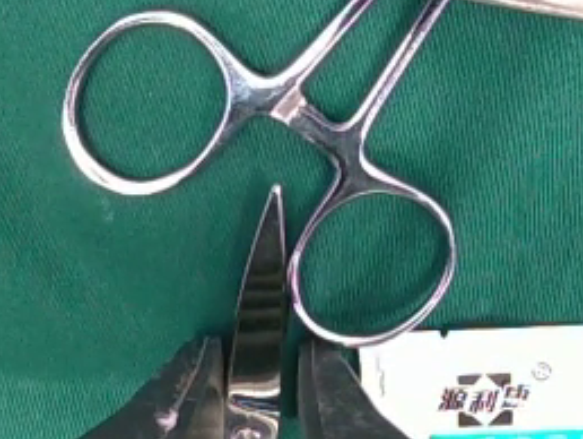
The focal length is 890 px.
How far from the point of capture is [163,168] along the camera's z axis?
0.459 ft

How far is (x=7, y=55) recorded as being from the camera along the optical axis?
0.134 m

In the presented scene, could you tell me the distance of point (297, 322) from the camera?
14.8cm

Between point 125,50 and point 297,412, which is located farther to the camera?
point 297,412

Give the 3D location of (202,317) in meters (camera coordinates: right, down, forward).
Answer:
(-0.015, 0.017, 0.150)

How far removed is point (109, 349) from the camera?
15.3cm

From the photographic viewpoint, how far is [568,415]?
0.153m

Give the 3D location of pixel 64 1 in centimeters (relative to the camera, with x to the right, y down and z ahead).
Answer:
(-3.3, -3.2, 13.1)

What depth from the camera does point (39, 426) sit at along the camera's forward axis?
159 mm

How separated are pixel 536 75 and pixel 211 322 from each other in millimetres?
66

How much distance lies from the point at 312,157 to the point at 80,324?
50 millimetres

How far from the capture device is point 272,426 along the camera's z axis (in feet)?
0.500

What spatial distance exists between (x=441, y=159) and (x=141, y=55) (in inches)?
1.91

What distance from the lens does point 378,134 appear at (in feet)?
0.448

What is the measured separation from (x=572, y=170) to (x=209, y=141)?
0.186ft

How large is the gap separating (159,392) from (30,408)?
5.1 centimetres

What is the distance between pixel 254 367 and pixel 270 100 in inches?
1.77

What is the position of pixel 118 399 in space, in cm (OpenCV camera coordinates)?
(-3.1, 3.2, 15.7)

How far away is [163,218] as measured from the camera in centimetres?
14.3
